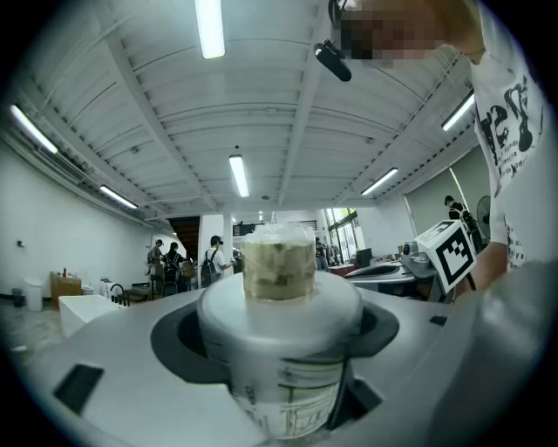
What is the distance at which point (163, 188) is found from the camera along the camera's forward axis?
269.9 cm

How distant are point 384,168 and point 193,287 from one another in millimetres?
6382

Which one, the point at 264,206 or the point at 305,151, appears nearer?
the point at 305,151

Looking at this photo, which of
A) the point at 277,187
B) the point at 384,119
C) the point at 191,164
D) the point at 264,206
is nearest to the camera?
the point at 384,119

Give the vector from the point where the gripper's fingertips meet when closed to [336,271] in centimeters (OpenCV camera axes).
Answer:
(172.2, 139.4, 345.3)

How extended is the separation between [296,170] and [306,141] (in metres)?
0.83

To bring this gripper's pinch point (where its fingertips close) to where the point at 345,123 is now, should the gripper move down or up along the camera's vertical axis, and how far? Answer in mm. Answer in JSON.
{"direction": "up", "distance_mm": 1634}

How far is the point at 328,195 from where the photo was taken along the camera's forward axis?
14.045 ft

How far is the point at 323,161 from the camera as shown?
8.582 ft

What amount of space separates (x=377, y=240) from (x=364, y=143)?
181.29 inches

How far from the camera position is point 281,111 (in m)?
1.51

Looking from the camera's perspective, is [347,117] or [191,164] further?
[191,164]

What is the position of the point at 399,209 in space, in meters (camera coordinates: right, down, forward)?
(4.547, -0.484, 3.892)

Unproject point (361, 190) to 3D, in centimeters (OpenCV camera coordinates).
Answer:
(289.8, -109.1, 408.9)

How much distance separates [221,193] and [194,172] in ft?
3.36

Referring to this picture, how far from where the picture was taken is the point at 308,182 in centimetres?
339.9

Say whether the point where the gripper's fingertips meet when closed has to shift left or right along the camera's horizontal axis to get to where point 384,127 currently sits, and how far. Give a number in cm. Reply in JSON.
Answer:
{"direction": "right", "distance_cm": 189.2}

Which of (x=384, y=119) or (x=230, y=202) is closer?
(x=384, y=119)

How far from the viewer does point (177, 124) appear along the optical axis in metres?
1.37

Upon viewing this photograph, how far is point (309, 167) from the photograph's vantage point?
277.1 cm

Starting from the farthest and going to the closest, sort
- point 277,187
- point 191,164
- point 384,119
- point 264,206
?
point 264,206 → point 277,187 → point 191,164 → point 384,119

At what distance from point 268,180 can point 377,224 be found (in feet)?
16.62

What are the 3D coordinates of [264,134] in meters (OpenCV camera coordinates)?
(-0.217, -1.391, 1.873)

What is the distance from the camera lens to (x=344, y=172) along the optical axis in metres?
3.03

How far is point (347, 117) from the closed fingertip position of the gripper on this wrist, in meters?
2.46

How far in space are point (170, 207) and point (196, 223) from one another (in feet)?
3.54

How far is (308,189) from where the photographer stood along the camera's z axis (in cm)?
372.9
